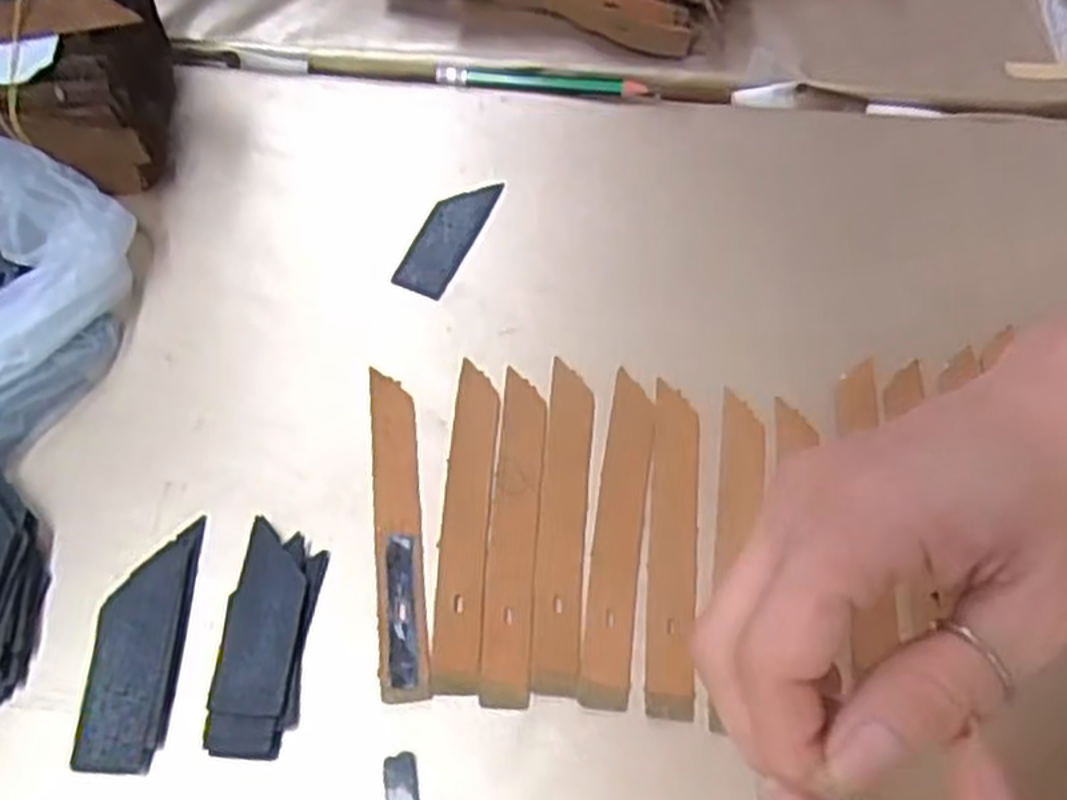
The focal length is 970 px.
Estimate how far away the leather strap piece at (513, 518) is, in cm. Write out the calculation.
Edge pixels: (524, 378), (502, 707)
Actual size ≈ 11.9 cm
Apparent size = sqrt((524 - 502)^2 + (707 - 378)^2) = 330 px
Distance from the camera = focal length * actual size / apparent size = 970 * 11.9 / 330 = 35.0 cm
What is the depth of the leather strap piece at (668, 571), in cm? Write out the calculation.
Edge pixels: (675, 389), (668, 718)
Actual size ≈ 11.9 cm
Apparent size = sqrt((675 - 668)^2 + (718 - 389)^2) = 329 px
Distance from the camera = focal length * actual size / apparent size = 970 * 11.9 / 329 = 35.1 cm
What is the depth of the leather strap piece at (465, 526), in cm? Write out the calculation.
Edge pixels: (477, 368), (450, 694)
Actual size ≈ 11.9 cm
Apparent size = sqrt((477 - 450)^2 + (694 - 368)^2) = 327 px
Distance from the camera = focal length * actual size / apparent size = 970 * 11.9 / 327 = 35.3 cm
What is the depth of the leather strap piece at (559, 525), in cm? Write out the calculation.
Edge pixels: (572, 370), (552, 694)
Actual size ≈ 11.8 cm
Apparent size = sqrt((572 - 552)^2 + (694 - 370)^2) = 325 px
Distance from the camera = focal length * actual size / apparent size = 970 * 11.8 / 325 = 35.2 cm
